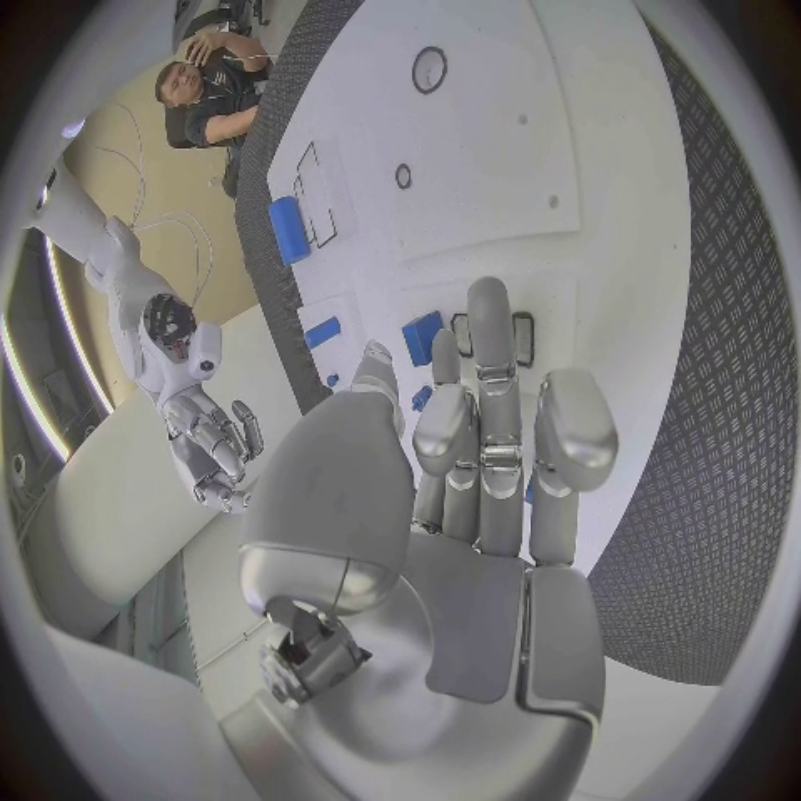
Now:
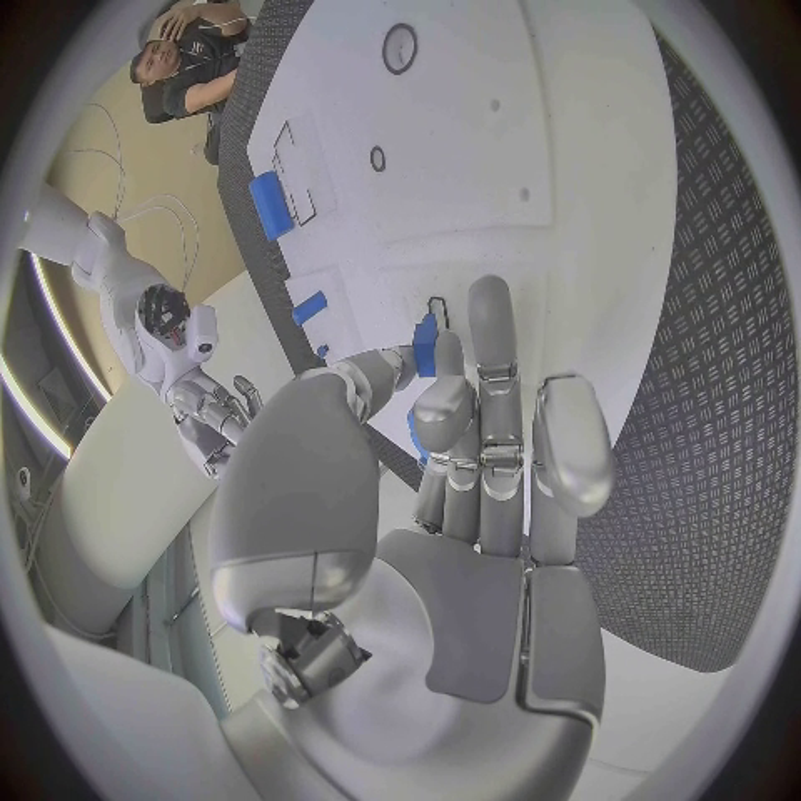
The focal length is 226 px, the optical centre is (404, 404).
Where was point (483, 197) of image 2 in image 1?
[510, 208]
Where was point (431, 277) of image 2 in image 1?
[452, 294]
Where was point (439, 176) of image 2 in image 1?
[466, 189]
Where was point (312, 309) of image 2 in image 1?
[324, 335]
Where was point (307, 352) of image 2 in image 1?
[315, 382]
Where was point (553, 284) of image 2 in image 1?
[579, 291]
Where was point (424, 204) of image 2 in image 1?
[450, 218]
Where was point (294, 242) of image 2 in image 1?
[310, 268]
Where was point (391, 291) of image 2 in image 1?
[410, 312]
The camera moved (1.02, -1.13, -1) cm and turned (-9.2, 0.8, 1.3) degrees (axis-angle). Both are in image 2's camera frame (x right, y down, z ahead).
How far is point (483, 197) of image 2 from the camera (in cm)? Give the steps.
Match in image 1: (510, 208)
Lens distortion: too large to triangulate
Estimated depth ≈ 7.7 cm
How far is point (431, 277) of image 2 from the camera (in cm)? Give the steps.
Match in image 1: (452, 294)
Lens distortion: too large to triangulate
Estimated depth ≈ 12.3 cm
